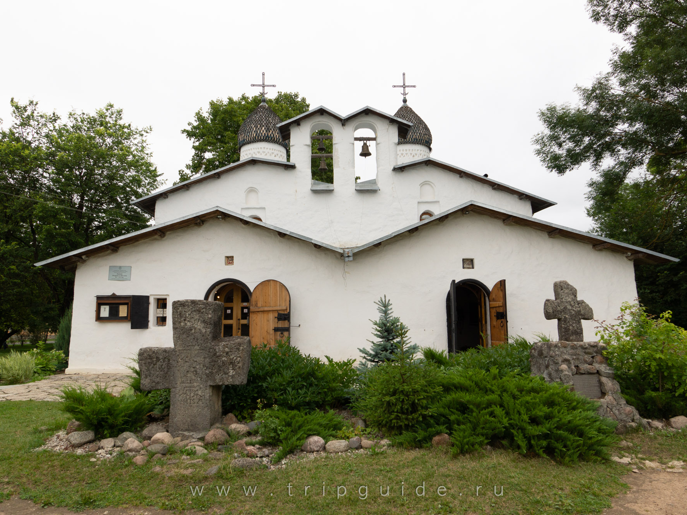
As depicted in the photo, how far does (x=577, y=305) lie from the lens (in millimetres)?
6514

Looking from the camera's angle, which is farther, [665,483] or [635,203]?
[635,203]

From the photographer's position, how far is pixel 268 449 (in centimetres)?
489

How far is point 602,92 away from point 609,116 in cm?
74

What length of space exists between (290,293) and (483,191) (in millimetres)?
8679

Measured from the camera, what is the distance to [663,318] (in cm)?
648

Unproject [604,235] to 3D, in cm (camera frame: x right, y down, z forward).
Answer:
(1435, -121, 2433)

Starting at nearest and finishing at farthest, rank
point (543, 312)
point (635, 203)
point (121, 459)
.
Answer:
1. point (121, 459)
2. point (543, 312)
3. point (635, 203)

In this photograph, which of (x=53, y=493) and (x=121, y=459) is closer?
(x=53, y=493)

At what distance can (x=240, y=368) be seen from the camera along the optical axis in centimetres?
539

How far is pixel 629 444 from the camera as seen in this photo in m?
5.08

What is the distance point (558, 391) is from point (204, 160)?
79.0 feet

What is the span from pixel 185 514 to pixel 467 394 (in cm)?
318

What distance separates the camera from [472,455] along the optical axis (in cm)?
456

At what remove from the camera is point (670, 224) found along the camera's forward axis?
13.1 metres

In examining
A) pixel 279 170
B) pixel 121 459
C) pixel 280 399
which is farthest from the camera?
pixel 279 170

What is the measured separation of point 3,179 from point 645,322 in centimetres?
2735

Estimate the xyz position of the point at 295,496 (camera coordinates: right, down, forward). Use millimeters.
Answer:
(-406, 2039, 3796)

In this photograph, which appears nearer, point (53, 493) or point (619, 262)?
point (53, 493)

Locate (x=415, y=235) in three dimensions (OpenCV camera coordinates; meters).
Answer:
(1.80, -0.55, 11.18)

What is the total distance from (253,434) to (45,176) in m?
23.8

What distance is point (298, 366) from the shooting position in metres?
6.22

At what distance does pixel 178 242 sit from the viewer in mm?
11359
